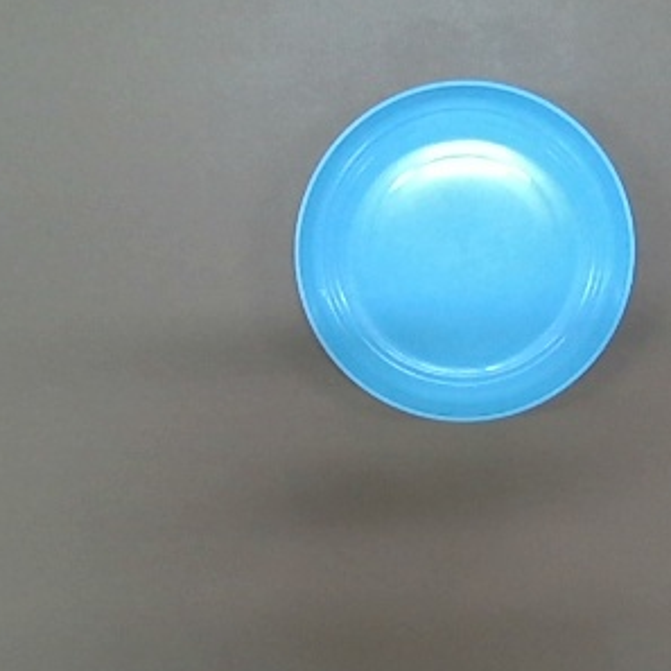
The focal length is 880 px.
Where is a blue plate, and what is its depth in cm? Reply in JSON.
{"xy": [466, 229], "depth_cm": 52.2}
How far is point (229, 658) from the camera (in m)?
0.597
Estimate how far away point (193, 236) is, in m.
0.526
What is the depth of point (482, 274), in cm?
52.9
